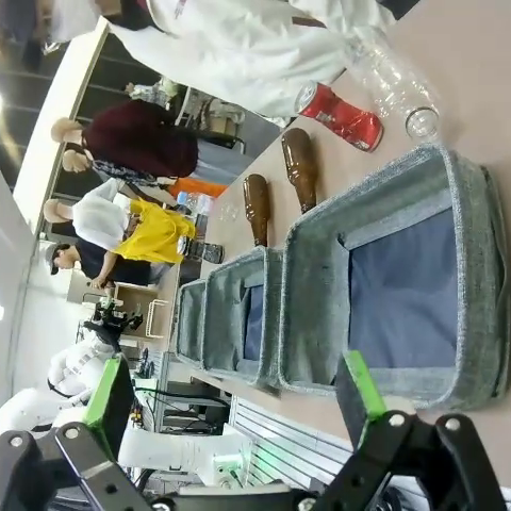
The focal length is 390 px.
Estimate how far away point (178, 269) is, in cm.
263.7
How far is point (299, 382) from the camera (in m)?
0.455
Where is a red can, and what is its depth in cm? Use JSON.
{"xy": [358, 127], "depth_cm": 48.8}
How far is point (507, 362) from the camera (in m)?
0.258
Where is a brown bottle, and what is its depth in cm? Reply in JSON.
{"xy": [297, 144], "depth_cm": 66.9}
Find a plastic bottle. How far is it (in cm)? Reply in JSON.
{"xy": [400, 93], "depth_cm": 46.1}
